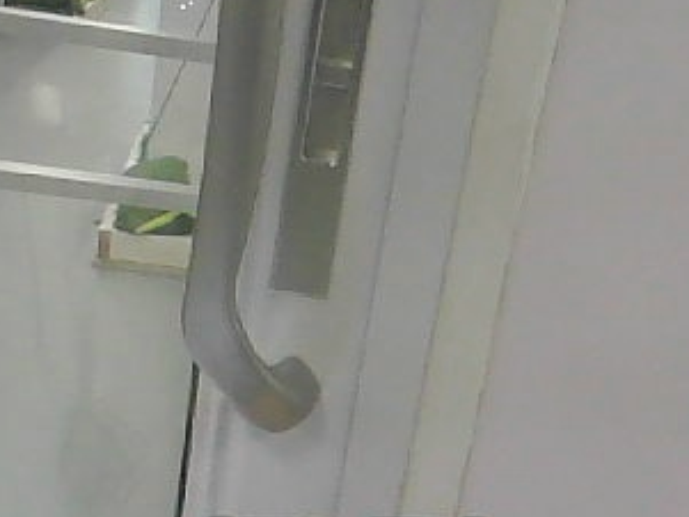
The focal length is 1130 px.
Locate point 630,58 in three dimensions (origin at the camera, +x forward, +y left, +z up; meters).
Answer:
(0.484, -0.121, 0.085)

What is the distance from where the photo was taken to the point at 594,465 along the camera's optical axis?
55.0cm

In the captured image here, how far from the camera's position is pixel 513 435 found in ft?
1.77

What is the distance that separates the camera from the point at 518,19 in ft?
1.53

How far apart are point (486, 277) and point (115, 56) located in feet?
0.62

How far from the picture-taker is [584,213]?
505mm

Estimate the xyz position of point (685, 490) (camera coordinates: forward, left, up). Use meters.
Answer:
(0.560, -0.169, -0.115)

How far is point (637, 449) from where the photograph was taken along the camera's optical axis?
549 millimetres

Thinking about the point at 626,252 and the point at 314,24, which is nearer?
the point at 314,24

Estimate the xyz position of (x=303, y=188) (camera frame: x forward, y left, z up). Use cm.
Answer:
(47.2, 1.7, 2.9)

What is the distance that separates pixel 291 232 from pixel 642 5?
0.568 feet

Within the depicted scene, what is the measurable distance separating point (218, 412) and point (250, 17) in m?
0.19

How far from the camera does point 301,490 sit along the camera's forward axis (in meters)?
0.53

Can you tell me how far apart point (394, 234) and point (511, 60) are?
0.284 feet

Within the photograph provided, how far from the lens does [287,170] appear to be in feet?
1.53

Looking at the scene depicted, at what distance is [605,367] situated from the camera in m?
0.53

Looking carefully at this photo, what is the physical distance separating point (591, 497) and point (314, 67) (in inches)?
10.08

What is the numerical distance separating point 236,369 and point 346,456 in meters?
0.09

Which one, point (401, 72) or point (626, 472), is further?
point (626, 472)

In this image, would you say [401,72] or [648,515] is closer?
[401,72]

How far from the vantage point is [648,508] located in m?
0.56
